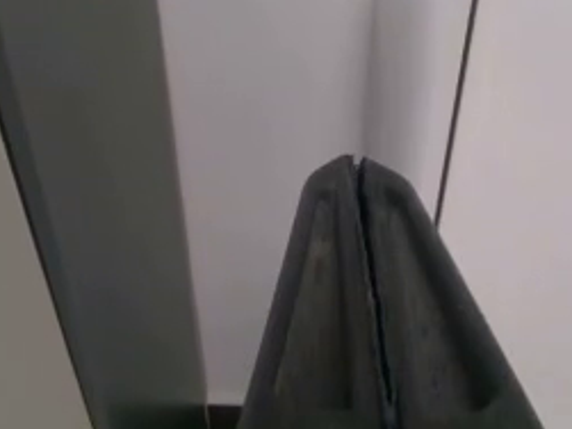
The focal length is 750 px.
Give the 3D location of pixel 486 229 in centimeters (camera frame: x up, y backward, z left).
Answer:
(-0.6, -30.2, -8.1)

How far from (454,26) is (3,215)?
19.8 centimetres

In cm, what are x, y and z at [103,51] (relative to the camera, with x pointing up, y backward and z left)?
(8.4, -38.3, 9.3)

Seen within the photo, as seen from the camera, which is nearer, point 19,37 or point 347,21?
point 19,37

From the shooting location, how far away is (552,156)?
275mm

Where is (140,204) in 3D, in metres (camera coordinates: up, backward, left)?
(0.007, -0.476, 0.093)

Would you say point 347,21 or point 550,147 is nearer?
point 550,147

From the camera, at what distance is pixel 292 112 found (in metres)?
0.566

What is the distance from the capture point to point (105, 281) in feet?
1.330

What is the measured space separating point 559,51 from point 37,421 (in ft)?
1.108

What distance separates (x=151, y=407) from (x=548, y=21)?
0.401m

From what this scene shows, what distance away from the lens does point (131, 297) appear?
46.4cm

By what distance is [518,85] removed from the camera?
0.256 m

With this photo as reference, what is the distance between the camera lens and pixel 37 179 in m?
0.303

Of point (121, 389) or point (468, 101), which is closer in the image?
point (468, 101)

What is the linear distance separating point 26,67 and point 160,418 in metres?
0.358

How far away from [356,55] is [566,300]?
0.261 metres

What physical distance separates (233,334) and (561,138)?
0.528 meters

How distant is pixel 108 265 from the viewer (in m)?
0.409

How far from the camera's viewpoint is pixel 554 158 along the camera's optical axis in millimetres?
276

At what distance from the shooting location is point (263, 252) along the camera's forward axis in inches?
26.46
